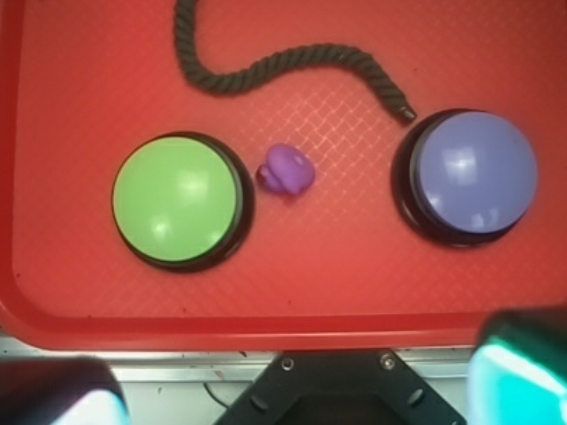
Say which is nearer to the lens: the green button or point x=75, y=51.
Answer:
The green button is closest.
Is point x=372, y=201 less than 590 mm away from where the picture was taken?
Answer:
yes
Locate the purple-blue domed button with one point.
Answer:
x=472, y=173
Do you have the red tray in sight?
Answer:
yes
